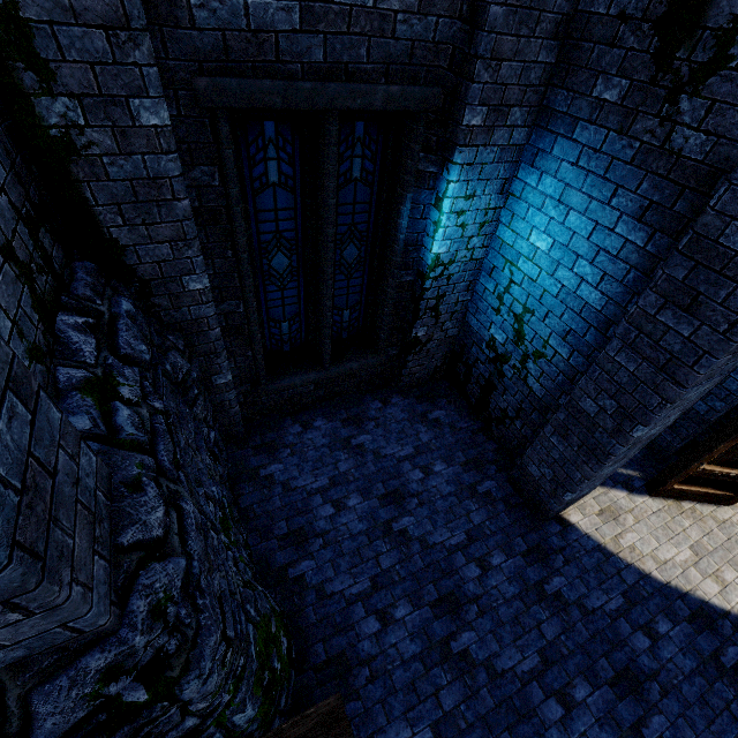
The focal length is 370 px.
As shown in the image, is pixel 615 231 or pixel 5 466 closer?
pixel 5 466

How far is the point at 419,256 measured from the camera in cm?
528

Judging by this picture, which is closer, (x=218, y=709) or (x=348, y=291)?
(x=218, y=709)

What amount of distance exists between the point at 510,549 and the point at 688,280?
3924 mm

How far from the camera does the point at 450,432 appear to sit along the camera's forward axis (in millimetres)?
6449

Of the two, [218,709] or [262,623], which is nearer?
[218,709]

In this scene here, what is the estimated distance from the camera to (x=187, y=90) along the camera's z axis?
9.87ft

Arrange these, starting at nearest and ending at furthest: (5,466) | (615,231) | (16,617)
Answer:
(5,466) < (16,617) < (615,231)

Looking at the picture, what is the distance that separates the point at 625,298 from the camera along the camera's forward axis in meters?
3.89

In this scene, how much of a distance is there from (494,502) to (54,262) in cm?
590

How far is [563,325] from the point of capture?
4.66 metres

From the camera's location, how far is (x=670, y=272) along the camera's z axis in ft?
10.6

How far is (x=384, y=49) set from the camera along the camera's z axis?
3385 millimetres

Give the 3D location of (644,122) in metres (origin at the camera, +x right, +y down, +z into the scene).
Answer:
(2.52, -2.25, 3.38)

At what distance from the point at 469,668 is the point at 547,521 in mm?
2291

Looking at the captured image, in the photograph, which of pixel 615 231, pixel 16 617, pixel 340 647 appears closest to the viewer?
pixel 16 617

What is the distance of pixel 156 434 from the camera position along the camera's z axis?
2.74 meters

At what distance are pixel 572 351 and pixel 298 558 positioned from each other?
4398 mm

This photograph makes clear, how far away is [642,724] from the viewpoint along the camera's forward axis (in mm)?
4004

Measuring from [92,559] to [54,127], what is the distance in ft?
9.65

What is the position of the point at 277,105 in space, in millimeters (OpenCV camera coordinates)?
(-801, -2303, 3225)

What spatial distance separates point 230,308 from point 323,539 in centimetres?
328

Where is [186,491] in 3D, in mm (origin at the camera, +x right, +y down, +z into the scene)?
(-1376, 924, 2777)
